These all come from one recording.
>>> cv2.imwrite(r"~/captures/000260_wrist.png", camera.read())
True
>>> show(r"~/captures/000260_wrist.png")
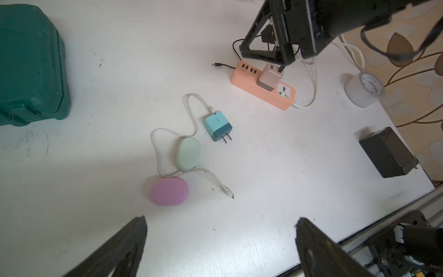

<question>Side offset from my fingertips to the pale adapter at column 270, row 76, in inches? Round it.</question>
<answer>Right: 4 in.</answer>
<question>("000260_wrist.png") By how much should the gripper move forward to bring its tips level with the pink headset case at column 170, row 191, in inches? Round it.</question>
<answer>5 in.</answer>
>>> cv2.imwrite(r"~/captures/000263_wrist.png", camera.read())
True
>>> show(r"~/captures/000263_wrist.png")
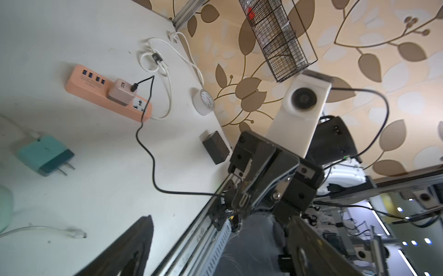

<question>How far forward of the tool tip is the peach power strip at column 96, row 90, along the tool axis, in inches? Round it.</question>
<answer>10 in.</answer>
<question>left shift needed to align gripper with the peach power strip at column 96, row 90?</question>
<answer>Yep.</answer>
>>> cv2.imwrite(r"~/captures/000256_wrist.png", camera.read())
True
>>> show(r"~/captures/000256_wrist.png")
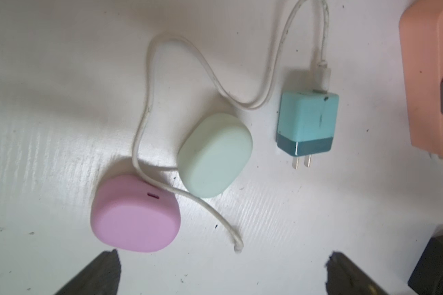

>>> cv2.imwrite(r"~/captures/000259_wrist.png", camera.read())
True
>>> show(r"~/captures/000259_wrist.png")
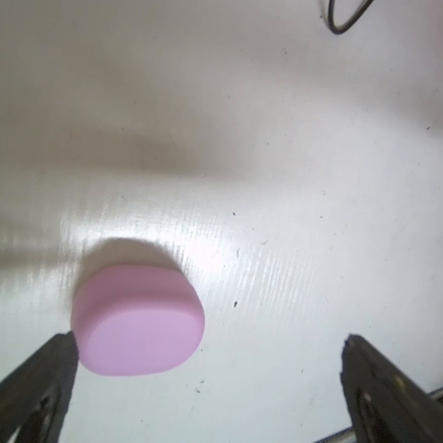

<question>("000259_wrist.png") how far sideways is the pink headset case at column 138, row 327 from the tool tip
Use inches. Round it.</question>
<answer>Left: 1 in.</answer>
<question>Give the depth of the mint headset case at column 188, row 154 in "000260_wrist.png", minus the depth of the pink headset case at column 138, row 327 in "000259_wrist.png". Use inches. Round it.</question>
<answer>6 in.</answer>
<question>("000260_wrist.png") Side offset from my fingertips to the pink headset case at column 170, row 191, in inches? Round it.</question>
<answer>Left: 3 in.</answer>
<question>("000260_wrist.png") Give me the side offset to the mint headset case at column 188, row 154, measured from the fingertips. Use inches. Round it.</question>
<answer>Left: 2 in.</answer>
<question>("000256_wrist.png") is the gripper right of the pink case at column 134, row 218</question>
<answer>Yep.</answer>
